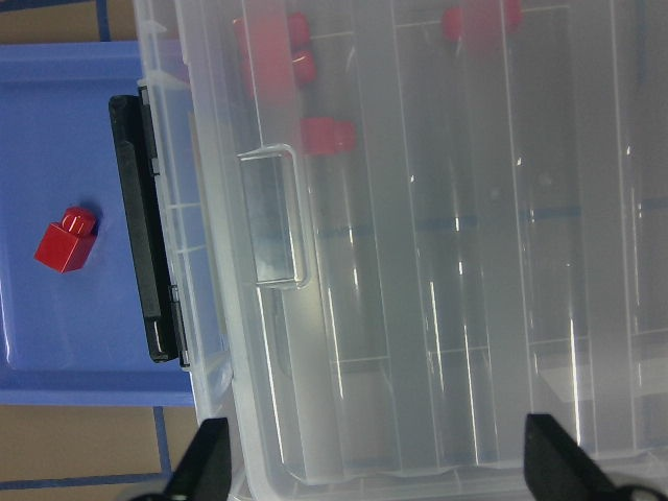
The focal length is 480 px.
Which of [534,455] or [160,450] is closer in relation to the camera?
[534,455]

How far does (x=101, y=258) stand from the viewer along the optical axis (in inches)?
18.64

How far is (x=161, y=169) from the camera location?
29.4 centimetres

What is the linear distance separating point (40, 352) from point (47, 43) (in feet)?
0.984

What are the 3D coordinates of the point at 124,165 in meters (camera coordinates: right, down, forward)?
(-0.138, -0.057, 0.316)

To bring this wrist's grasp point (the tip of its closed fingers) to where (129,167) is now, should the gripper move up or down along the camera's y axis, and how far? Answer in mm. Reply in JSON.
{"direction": "up", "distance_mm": 113}

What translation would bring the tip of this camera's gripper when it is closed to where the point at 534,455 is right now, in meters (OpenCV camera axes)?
(0.044, 0.001, -0.022)

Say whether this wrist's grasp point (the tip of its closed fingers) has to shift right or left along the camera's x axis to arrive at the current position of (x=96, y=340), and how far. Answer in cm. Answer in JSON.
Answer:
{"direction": "left", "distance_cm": 25.3}

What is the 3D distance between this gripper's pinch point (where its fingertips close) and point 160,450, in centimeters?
41.5

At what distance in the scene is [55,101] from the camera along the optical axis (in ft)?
1.495

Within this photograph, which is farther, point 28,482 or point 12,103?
point 28,482

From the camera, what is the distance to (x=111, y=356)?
1.591ft

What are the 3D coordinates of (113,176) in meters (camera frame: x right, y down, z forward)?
(-0.214, -0.072, 0.463)

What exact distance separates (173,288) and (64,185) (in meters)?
0.241

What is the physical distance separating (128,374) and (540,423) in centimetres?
44.3

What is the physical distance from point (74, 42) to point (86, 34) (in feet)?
0.042

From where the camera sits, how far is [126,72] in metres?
0.444

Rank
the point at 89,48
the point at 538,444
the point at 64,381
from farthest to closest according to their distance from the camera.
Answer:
1. the point at 64,381
2. the point at 89,48
3. the point at 538,444

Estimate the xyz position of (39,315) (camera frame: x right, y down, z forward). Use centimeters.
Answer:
(-29.8, 6.3, 48.3)

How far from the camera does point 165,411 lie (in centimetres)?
49.1

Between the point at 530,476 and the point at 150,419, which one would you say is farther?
the point at 150,419

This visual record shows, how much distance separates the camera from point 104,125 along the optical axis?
457mm

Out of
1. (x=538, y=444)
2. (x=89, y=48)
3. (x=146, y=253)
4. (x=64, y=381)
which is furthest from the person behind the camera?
(x=64, y=381)

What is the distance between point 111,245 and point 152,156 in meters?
0.209

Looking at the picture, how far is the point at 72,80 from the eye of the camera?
0.452m

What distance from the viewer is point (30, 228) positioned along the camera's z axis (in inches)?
18.61

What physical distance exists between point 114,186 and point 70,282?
0.106m
